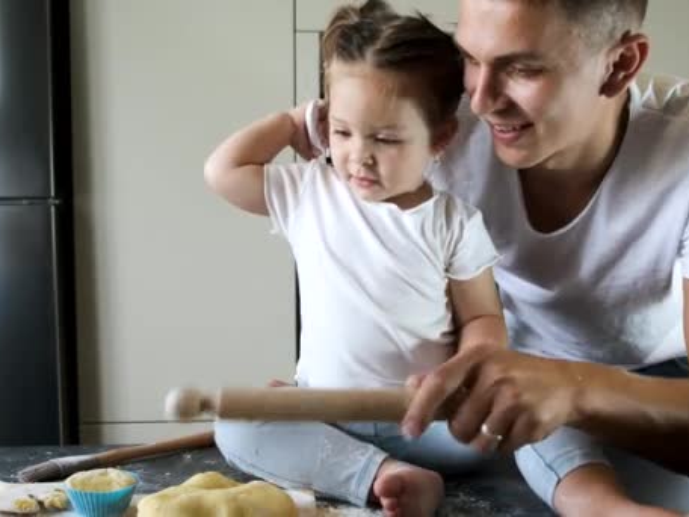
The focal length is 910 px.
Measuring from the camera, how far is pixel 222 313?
211 cm

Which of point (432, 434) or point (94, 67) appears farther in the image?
point (94, 67)

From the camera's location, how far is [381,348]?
1237 mm

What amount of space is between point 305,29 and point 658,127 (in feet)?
3.50

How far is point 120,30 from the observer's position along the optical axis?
2.06 metres

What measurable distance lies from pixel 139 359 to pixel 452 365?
56.2 inches

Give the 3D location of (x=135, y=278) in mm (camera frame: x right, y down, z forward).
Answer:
(-482, 47, 2088)

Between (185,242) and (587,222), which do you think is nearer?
(587,222)

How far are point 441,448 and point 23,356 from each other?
1.20 m

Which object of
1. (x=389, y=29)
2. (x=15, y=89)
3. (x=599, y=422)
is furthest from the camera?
(x=15, y=89)

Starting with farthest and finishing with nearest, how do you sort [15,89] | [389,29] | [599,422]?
[15,89]
[389,29]
[599,422]

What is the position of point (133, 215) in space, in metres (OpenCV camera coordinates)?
(-0.48, -0.10, 2.08)

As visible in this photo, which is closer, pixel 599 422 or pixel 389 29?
pixel 599 422

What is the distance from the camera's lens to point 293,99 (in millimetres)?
2083

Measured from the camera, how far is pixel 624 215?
1.19 meters

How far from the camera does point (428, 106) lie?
117 cm

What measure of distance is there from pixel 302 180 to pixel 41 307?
0.99 metres

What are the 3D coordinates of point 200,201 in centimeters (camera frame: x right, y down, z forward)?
(-33, -13, 208)

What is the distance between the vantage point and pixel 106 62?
2.06 meters

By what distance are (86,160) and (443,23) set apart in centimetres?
88

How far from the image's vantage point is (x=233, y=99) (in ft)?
6.82

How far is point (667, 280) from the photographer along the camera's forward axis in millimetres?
1231

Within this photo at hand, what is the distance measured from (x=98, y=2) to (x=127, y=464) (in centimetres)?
121
